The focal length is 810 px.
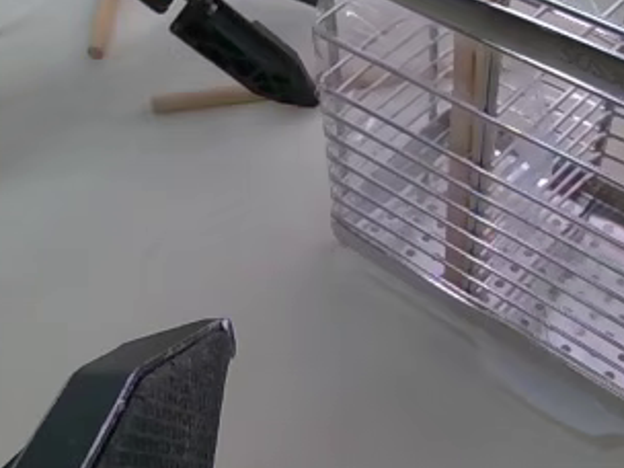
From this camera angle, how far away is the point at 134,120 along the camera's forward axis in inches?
15.42

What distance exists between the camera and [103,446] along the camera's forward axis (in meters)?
0.07

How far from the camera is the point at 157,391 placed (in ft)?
0.26

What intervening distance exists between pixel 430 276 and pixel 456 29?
12.6 cm

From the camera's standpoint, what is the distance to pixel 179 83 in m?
0.41

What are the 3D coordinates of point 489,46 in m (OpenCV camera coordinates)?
(0.043, -0.045, 0.193)

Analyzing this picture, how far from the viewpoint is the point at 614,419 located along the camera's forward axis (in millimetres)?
269

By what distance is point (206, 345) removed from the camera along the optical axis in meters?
0.10

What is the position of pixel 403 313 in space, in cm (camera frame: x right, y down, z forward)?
(3.5, 3.0, 30.6)

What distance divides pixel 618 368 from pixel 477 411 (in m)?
0.05

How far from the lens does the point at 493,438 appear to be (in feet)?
0.88

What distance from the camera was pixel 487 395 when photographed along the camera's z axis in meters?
0.28

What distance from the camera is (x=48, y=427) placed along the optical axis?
0.233 ft

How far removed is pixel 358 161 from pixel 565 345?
104 mm

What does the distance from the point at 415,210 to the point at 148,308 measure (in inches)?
4.32

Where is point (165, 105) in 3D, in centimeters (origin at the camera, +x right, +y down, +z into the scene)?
(-6.8, -6.0, 39.3)

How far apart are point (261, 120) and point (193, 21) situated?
2.06 inches
